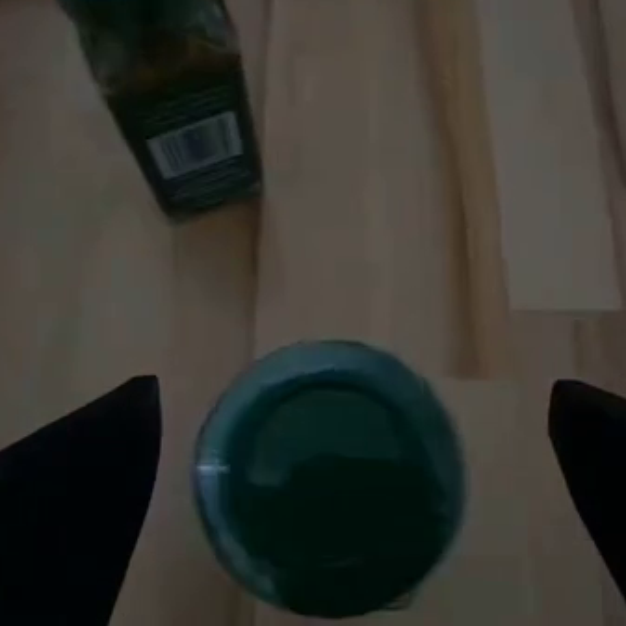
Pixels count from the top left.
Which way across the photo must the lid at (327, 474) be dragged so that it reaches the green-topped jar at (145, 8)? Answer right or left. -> left
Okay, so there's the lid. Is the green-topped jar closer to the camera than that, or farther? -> farther
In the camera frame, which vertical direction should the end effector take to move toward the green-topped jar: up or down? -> up
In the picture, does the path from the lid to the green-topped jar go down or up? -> up
